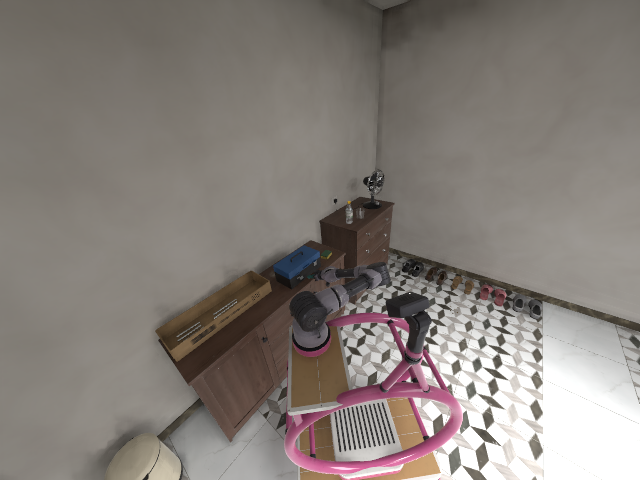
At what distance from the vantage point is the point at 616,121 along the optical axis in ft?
5.276

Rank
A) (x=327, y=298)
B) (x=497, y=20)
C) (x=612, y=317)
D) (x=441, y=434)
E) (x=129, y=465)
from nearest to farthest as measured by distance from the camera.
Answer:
(x=327, y=298) → (x=441, y=434) → (x=129, y=465) → (x=497, y=20) → (x=612, y=317)

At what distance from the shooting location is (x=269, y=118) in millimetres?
1549

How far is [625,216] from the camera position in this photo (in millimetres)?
1771

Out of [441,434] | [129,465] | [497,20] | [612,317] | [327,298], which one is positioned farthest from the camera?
[612,317]

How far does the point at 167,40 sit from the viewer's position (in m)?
1.037

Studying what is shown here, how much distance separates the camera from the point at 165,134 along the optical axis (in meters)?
1.126

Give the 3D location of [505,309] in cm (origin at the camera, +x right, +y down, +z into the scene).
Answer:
(191.1, 71.6, 231.7)

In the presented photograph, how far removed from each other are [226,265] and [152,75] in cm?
110.0

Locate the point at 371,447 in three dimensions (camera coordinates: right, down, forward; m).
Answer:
(0.289, 1.164, 1.262)

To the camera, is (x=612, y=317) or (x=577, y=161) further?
(x=612, y=317)

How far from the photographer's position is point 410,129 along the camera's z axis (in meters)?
2.471

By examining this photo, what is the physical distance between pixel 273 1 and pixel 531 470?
125.39 inches

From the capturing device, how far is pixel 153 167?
112.5 cm

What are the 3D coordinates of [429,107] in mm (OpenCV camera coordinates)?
(1107, -1340, 2275)

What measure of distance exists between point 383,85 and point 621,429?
3.318 meters

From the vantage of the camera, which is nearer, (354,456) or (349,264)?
(354,456)

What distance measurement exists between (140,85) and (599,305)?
381.9 cm

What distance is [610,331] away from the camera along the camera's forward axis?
2.025m

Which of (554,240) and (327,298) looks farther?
(554,240)

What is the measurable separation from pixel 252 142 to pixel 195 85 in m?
0.415

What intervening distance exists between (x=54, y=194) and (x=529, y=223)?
333.5 centimetres

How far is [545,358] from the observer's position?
1866mm
